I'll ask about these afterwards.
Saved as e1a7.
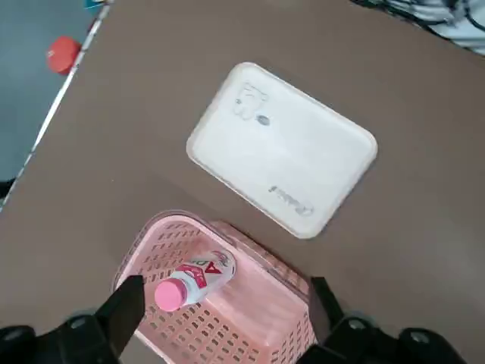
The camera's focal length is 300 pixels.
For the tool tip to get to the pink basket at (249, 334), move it 1.3 cm to the right, 27.1 cm down and 35.6 cm forward.
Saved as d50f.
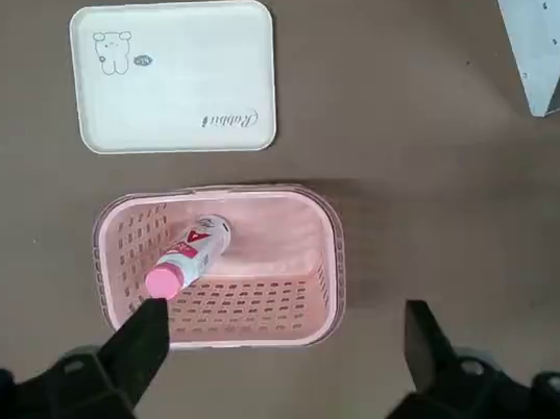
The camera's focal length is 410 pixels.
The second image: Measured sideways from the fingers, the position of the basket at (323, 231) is 1.8 cm to the right.
